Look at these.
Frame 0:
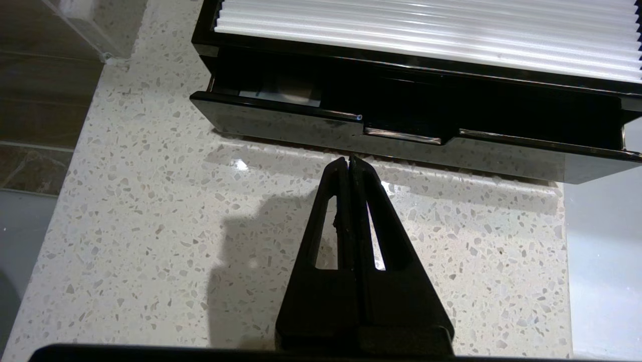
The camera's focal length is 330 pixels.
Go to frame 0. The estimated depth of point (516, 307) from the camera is 18.1 cm.
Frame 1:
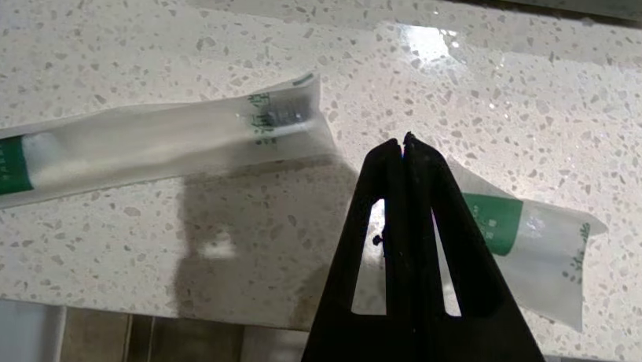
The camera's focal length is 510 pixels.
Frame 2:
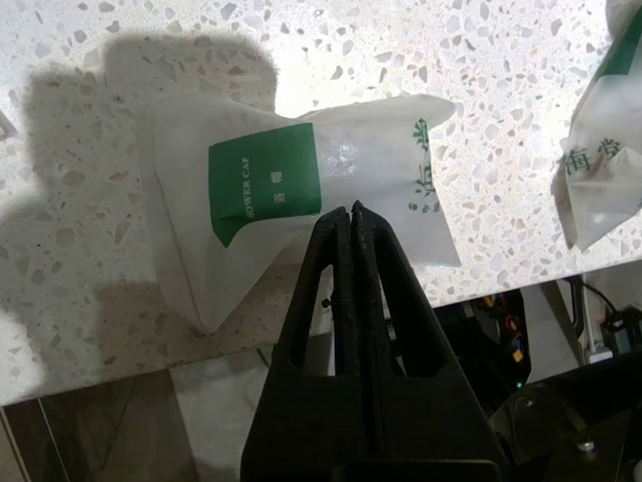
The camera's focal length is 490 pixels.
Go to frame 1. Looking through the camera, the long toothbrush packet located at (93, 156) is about 22.7 cm away.
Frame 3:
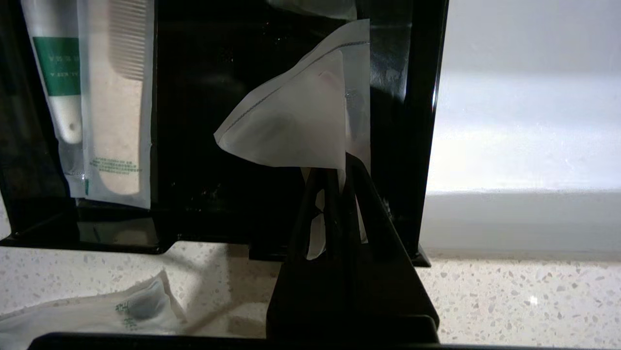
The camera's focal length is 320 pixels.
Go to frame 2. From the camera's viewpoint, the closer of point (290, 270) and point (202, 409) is point (290, 270).
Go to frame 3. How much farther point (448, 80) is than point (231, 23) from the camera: 13.5 cm.
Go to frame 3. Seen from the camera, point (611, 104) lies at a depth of 29.7 cm.
